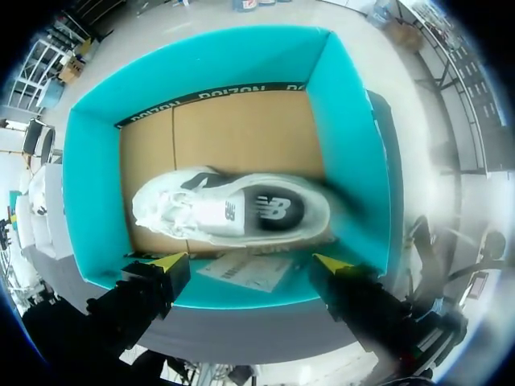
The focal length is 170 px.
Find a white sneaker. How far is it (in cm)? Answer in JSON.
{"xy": [199, 204], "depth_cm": 18.8}
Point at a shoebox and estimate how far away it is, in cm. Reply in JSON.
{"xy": [263, 98], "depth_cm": 26.5}
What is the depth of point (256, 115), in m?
0.267
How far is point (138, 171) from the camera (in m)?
0.276
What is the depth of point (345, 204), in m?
0.209
